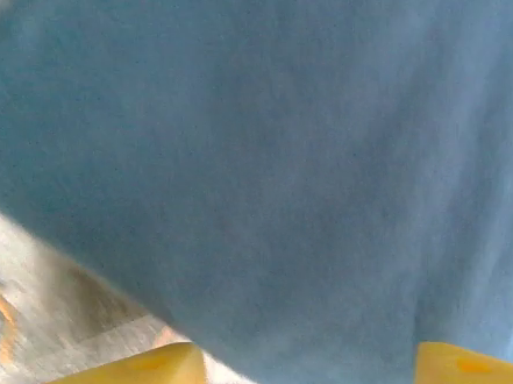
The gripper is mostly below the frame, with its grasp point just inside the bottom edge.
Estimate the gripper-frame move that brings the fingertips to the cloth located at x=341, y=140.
0.7 cm to the right, then 4.0 cm up, then 2.5 cm forward
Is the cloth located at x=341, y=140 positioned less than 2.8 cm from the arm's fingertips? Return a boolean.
False
